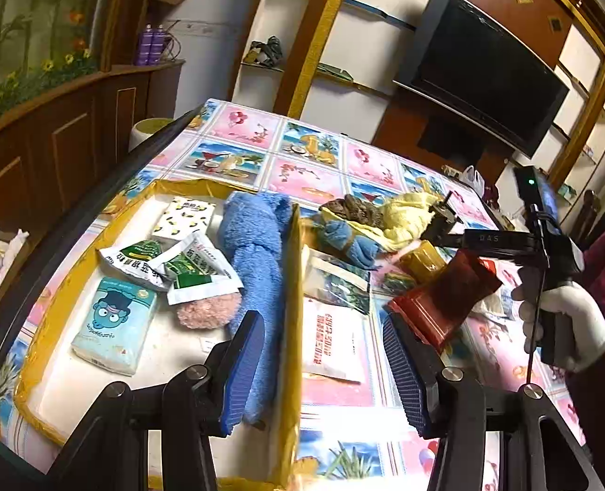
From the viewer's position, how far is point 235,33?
1277 mm

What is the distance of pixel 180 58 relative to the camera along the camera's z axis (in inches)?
52.77

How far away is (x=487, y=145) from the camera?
162.7cm

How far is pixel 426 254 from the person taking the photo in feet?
1.18

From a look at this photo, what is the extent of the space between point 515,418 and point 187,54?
1896 millimetres

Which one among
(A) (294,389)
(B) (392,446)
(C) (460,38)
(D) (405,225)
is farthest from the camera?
(C) (460,38)

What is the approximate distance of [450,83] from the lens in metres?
1.29

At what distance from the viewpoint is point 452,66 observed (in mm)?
1222

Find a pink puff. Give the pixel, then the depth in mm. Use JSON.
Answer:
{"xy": [207, 312], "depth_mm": 211}

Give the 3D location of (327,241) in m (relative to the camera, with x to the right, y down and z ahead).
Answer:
(0.029, -0.004, 0.342)

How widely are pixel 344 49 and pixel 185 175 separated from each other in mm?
1431

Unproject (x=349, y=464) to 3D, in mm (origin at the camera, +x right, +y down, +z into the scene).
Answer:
(32, 162, 166)

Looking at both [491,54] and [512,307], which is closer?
[512,307]

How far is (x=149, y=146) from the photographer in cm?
42.5

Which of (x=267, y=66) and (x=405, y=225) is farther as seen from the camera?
(x=267, y=66)

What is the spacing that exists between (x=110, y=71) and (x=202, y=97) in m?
0.68

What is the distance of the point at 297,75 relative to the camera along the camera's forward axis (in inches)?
53.83

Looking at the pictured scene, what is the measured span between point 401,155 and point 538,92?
111.3cm

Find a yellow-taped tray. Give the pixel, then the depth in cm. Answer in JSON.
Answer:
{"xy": [290, 300], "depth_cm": 23.6}

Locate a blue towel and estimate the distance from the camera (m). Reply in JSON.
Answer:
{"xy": [254, 249], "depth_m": 0.263}
